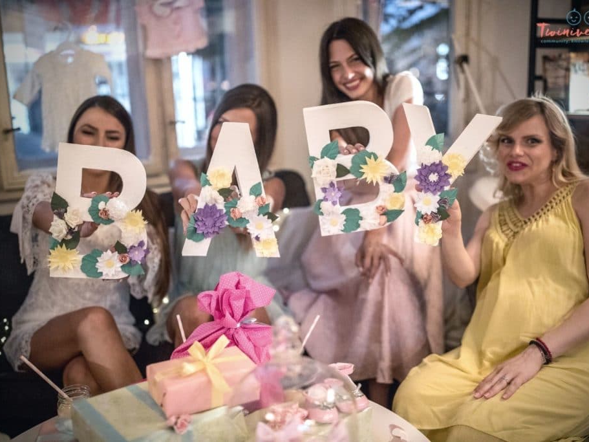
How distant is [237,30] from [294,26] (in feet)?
0.87

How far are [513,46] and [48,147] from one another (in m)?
2.01

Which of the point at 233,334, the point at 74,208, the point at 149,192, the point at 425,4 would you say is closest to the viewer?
the point at 233,334

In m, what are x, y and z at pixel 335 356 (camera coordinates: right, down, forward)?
(0.15, 0.50, 2.21)

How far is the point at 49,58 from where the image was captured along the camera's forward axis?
2.38 m

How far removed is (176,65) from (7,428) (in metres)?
1.53

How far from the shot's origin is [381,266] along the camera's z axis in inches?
85.1

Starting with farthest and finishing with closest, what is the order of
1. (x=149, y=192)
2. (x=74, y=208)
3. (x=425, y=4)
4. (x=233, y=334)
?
(x=425, y=4) > (x=149, y=192) > (x=74, y=208) > (x=233, y=334)

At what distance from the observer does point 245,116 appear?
223 centimetres

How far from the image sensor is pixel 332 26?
2.22 metres

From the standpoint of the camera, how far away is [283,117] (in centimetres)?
263

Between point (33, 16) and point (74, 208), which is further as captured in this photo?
point (33, 16)

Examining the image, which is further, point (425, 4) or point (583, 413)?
point (425, 4)

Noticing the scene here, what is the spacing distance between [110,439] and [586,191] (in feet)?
4.34

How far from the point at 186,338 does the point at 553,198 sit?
3.95ft

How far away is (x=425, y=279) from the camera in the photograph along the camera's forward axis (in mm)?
2199

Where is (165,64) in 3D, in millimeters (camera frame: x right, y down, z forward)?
(-546, -664, 2569)

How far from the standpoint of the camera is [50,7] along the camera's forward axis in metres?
2.40

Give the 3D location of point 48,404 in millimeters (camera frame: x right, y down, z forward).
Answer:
(-745, 555, 1843)

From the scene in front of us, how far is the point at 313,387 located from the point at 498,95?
2039 mm

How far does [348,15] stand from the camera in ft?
8.20

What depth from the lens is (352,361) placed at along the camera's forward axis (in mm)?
2187

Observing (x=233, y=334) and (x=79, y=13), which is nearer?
(x=233, y=334)
